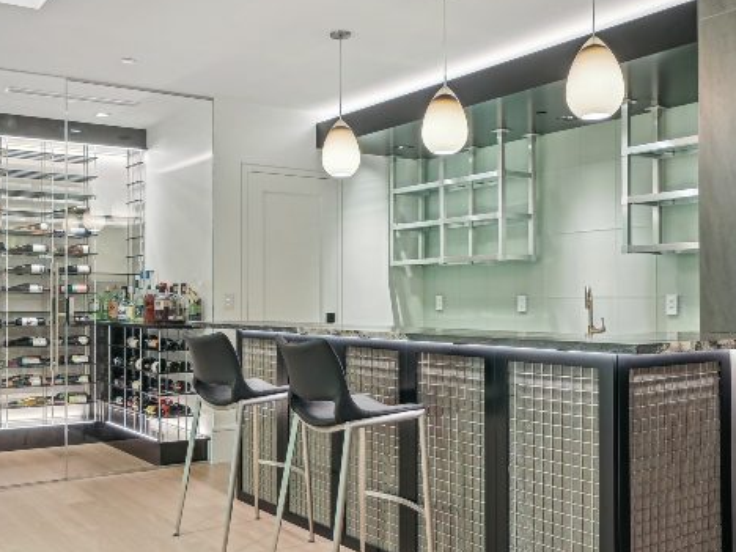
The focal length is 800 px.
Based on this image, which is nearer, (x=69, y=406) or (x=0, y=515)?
(x=0, y=515)

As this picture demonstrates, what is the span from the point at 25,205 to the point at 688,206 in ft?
13.8

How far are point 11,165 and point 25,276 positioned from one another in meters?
0.75

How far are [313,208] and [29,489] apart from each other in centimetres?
307

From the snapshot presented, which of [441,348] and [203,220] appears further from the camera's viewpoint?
[203,220]

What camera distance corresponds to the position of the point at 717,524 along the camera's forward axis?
302cm

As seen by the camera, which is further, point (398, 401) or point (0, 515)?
point (0, 515)

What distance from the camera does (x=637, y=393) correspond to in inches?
108

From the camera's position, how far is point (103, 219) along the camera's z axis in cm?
550

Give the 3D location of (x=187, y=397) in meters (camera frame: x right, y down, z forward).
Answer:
(-1.31, 0.88, 5.74)

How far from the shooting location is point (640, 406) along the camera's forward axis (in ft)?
9.04

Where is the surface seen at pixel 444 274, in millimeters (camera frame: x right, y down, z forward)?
(612, -9, 6589)

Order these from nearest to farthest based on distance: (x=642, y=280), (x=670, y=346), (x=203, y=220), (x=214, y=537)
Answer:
(x=670, y=346)
(x=214, y=537)
(x=642, y=280)
(x=203, y=220)

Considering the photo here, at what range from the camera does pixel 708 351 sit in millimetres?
2904

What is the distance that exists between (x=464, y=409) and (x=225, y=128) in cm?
369

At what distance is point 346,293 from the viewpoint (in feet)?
22.0

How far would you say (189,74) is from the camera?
549cm

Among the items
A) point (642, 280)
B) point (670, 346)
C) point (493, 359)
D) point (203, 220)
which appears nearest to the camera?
point (670, 346)

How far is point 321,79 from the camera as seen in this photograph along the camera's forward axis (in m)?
5.68

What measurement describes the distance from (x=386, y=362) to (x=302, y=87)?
291cm

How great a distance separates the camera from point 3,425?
5.30 m

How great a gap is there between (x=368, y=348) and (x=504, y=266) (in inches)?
98.4

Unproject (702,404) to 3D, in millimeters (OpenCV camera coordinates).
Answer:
(1210, 472, 2997)
